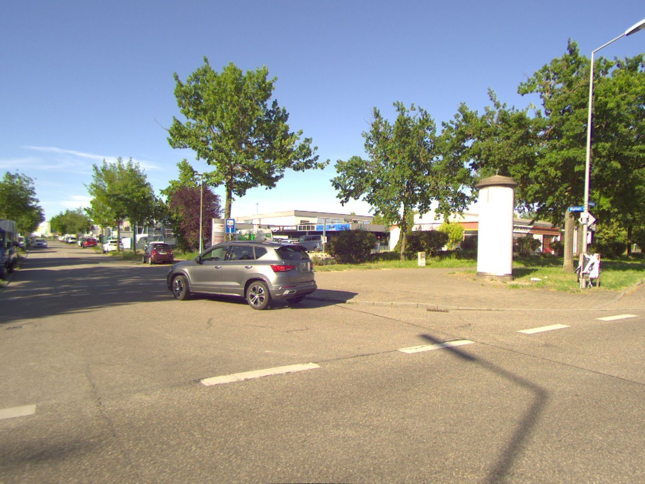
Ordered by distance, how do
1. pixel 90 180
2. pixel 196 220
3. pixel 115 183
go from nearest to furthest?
1. pixel 196 220
2. pixel 115 183
3. pixel 90 180

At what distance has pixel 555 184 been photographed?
2135cm

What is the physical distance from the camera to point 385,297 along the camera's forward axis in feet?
36.5

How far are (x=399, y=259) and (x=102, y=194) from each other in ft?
107

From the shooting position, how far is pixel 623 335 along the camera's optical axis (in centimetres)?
698

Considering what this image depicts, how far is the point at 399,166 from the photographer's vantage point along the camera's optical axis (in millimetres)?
24335

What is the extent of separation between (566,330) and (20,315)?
419 inches

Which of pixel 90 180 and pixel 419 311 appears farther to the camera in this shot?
pixel 90 180

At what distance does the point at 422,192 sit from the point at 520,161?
595 cm

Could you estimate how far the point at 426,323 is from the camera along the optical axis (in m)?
7.82

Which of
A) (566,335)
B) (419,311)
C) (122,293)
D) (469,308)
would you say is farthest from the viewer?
(122,293)

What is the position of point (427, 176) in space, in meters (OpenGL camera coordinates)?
(6.20, 3.67, -23.50)

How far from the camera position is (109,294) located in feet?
35.8

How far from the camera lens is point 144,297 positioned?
10481 mm

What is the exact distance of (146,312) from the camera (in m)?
8.37

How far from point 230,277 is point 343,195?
1632cm

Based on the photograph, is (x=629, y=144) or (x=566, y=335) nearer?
(x=566, y=335)

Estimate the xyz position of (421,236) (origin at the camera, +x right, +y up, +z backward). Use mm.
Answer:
(6822, 326, -27639)

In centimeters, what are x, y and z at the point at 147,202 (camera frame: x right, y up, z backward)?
(-1608, 346, -3615)

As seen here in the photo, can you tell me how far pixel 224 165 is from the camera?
1996 centimetres

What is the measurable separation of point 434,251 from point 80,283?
75.1 feet

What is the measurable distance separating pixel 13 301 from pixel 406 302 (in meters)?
9.84

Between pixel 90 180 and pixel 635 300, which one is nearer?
pixel 635 300
